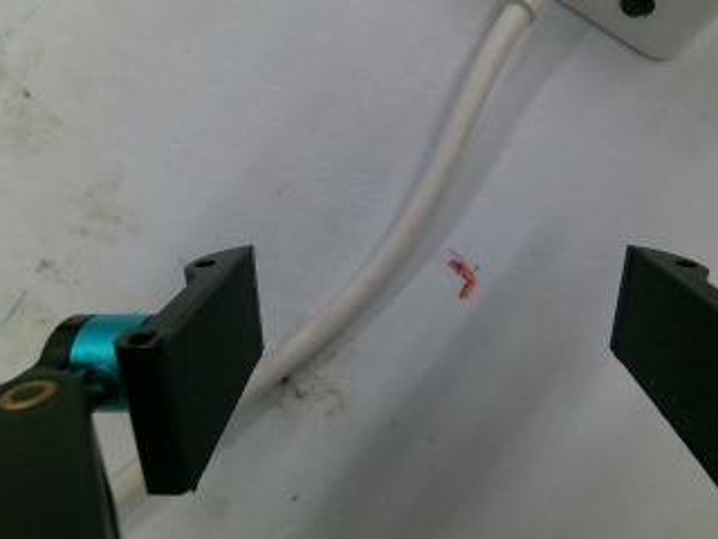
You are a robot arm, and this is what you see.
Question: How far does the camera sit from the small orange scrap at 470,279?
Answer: roughly 13.5 centimetres

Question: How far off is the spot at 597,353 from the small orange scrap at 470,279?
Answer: roughly 4.1 centimetres

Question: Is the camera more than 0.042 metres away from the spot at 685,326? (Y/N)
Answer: Y

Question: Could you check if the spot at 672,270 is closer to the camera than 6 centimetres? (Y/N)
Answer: N

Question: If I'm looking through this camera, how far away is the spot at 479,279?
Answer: roughly 13.5 centimetres

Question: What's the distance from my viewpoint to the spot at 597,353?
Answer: roughly 13.0 centimetres

